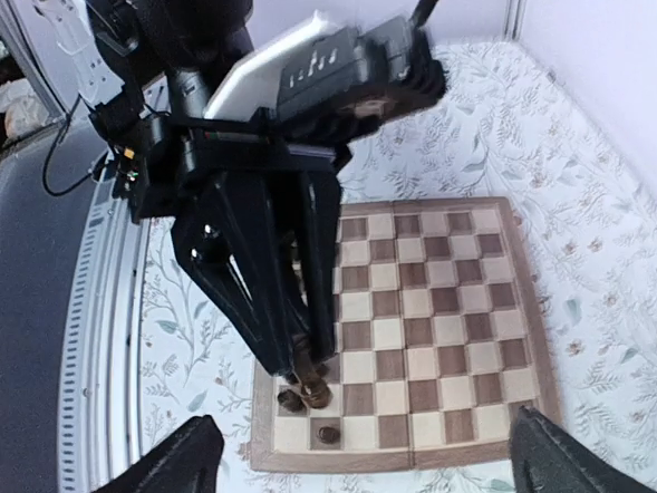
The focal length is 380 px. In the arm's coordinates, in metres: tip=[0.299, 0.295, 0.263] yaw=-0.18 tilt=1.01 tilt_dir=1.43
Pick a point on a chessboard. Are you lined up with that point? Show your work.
Chessboard: at (437, 363)
Where the gripper would land if it went straight down: (381, 452)
Offset right in the picture ≈ 0.054 m
Offset up in the picture ≈ 0.078 m
Picture right, in the arm's axes = (cos(yaw), sin(yaw)) = (cos(-0.18), sin(-0.18)) = (0.984, -0.179)
Picture up, in the arm's axes = (-sin(yaw), cos(yaw)) = (0.179, 0.984)
Move = offset right · picture right + offset up · picture up = 0.054 · (0.984, -0.179) + 0.078 · (0.179, 0.984) = (0.067, 0.067) m
Target = tip + move = (0.299, 0.295) + (0.067, 0.067) = (0.366, 0.362) m
Distance to move = √(0.067² + 0.067²) = 0.095 m
Lined up (within 0.02 m)? 0.095 ≥ 0.02, so no
